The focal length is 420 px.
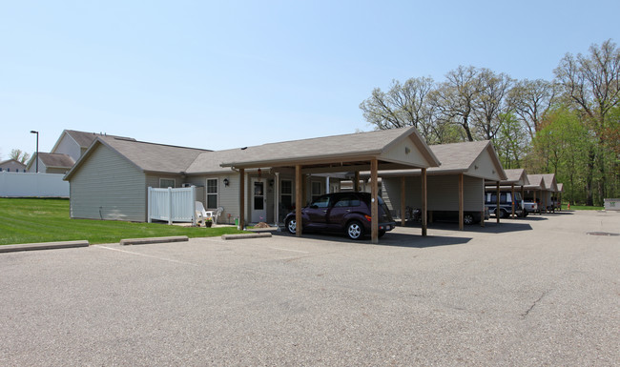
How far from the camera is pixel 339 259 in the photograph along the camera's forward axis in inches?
373

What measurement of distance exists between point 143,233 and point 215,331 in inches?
407

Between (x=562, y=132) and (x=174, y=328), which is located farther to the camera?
(x=562, y=132)

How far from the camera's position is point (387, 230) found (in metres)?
13.7

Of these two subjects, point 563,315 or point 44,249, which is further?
point 44,249

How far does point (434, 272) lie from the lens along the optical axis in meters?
8.02

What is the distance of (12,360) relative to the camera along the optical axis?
141 inches

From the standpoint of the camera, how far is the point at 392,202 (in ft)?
82.8

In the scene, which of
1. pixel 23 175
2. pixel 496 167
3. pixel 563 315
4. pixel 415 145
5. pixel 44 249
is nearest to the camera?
pixel 563 315

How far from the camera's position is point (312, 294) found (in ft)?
20.0

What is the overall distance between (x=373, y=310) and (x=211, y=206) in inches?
649

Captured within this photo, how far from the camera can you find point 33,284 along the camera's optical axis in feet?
21.3

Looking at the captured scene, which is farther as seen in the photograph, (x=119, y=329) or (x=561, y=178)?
(x=561, y=178)

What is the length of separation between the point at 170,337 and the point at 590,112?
62.9 m

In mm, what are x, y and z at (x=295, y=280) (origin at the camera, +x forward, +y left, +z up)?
(7047, 246, -1616)

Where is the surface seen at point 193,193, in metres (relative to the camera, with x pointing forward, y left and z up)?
(18.14, 5.00, -0.41)

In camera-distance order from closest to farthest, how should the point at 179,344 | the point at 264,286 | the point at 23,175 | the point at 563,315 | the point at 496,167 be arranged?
the point at 179,344
the point at 563,315
the point at 264,286
the point at 496,167
the point at 23,175

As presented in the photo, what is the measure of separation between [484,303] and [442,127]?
48.6 meters

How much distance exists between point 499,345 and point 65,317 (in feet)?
15.4

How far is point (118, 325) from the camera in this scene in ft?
15.1

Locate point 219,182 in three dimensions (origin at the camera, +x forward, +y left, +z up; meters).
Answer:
(20.34, 4.32, 0.05)

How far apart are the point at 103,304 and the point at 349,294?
3295 millimetres

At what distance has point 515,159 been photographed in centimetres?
5588
